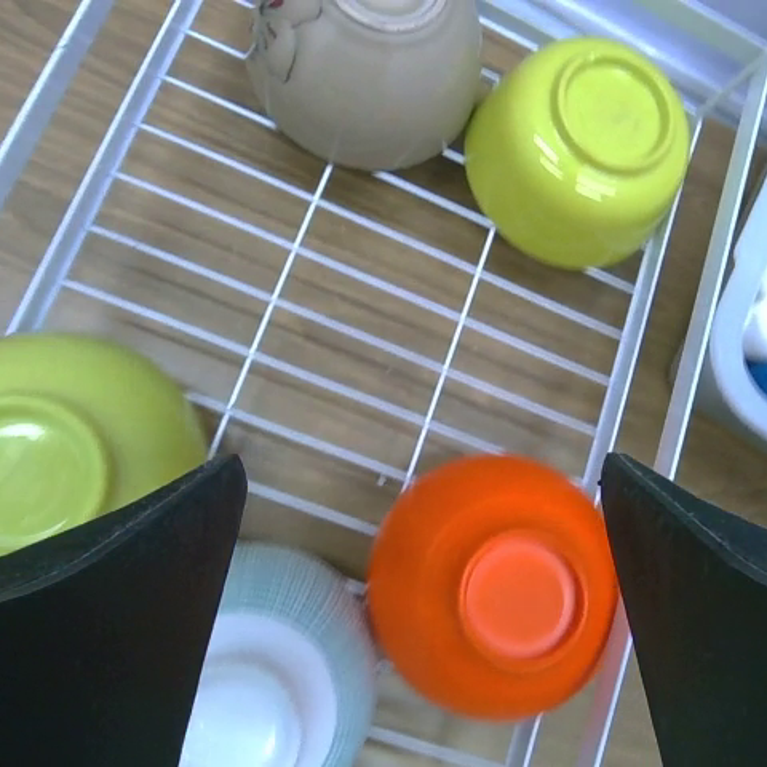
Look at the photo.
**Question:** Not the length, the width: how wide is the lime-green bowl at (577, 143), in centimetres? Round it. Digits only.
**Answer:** 10

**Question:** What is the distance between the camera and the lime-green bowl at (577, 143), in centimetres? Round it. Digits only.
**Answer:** 27

